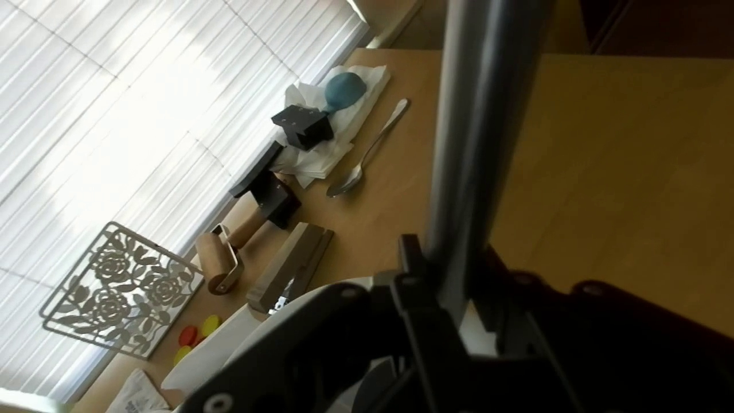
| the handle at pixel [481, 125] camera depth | 9.8 centimeters |
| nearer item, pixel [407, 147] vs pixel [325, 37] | pixel [407, 147] |
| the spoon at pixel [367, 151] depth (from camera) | 63.1 centimeters |
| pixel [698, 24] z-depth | 125.3 centimeters |
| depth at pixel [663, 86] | 41.7 centimeters |
